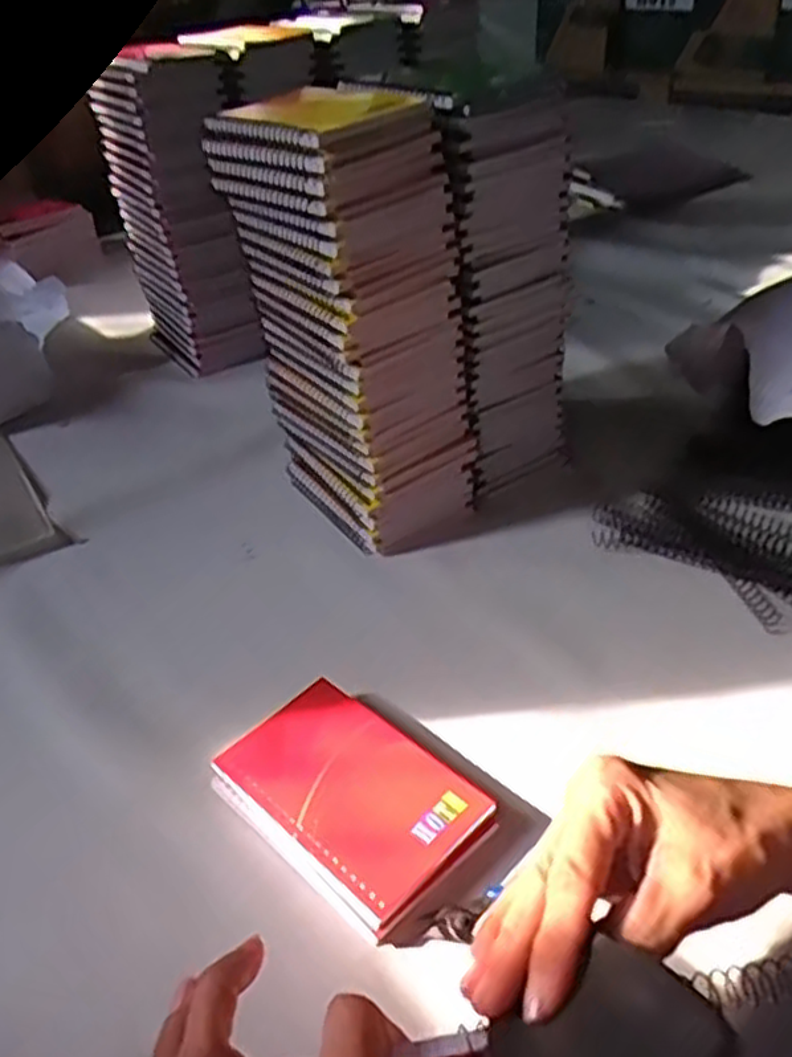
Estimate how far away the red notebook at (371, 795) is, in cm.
43.5
